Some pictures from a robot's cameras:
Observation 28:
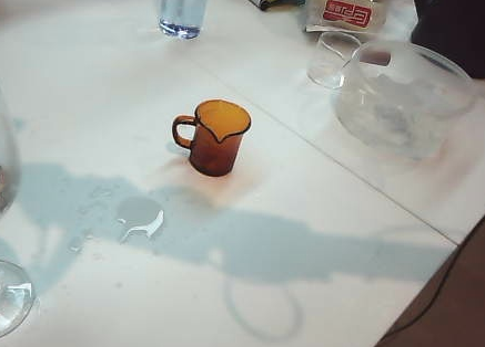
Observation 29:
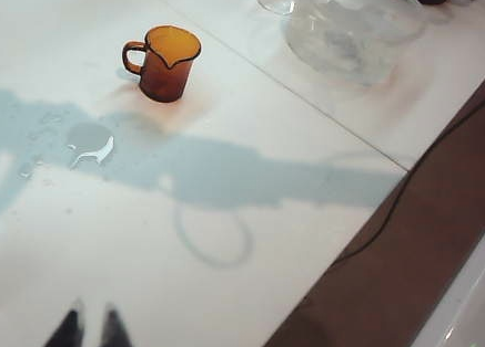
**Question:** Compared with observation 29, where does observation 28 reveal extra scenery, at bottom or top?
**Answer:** Top.

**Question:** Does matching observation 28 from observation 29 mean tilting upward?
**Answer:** Yes.

